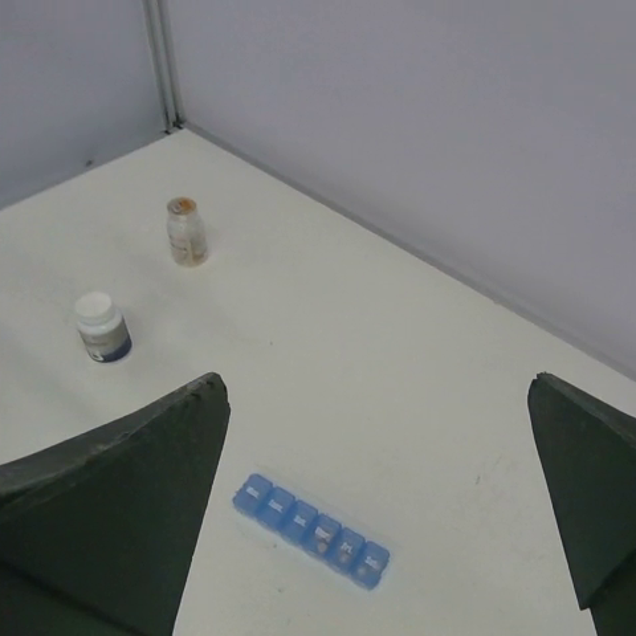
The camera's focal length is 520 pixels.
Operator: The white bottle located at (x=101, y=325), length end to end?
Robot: 8.4 cm
